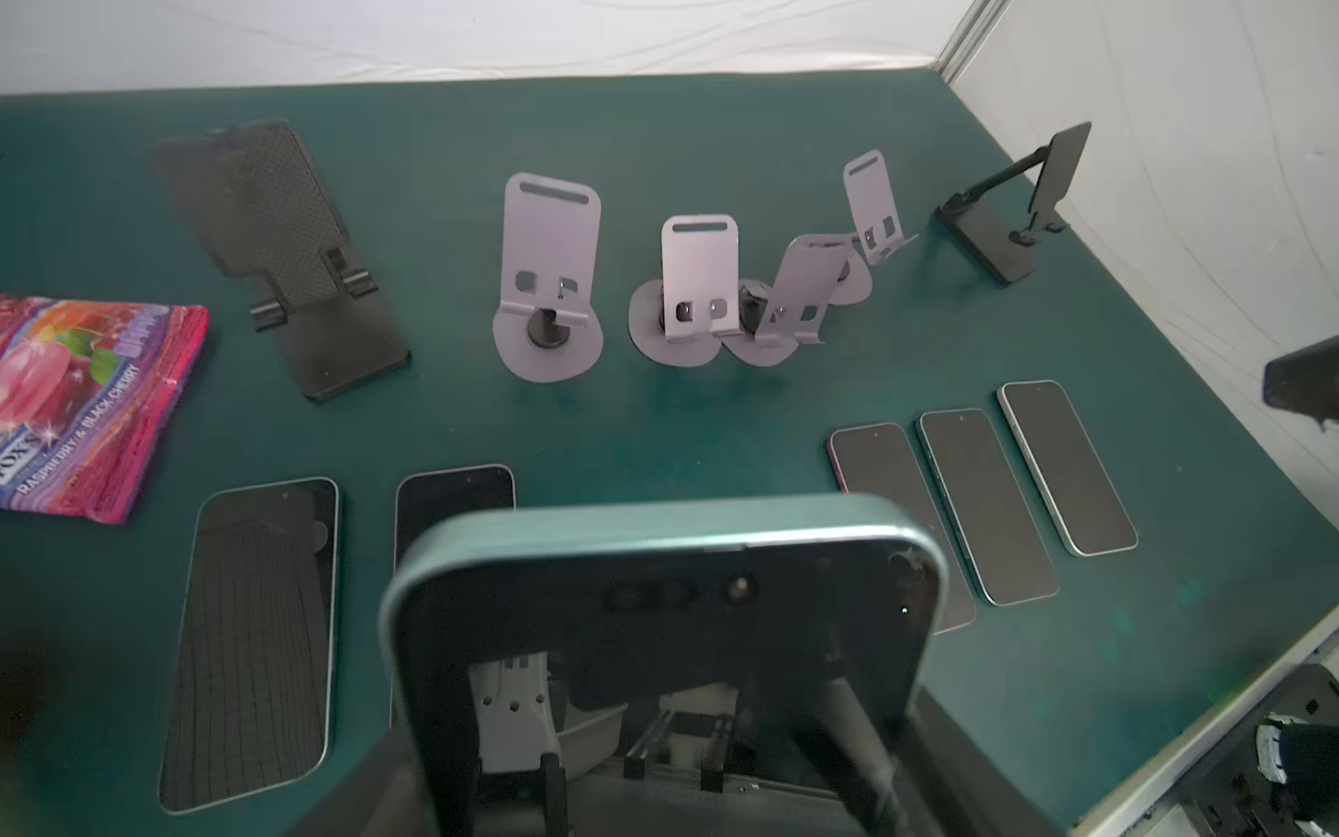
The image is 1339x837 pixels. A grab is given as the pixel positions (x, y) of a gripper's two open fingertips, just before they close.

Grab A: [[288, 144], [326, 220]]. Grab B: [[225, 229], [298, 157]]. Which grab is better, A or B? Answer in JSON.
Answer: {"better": "A", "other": "slips"}

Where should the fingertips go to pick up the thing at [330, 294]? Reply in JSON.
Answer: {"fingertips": [[158, 209], [345, 188]]}

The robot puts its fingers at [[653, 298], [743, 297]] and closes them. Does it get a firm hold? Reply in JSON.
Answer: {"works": true}

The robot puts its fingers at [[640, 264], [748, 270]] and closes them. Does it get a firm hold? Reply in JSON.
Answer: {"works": true}

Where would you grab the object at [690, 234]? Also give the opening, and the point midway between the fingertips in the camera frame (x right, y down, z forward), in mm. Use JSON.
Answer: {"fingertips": [[647, 272], [742, 269]], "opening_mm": 75, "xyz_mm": [27, -91, 350]}

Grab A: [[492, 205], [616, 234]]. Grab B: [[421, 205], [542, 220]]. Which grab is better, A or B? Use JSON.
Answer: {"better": "A", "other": "finger_hits_object"}

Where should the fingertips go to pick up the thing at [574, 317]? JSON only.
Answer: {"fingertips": [[496, 224], [607, 236]]}

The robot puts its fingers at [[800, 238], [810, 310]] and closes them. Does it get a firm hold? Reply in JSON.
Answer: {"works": true}

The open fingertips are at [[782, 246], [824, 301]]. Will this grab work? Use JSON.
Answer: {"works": true}

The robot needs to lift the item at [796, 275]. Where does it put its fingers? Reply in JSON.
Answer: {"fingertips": [[760, 276], [853, 279]]}

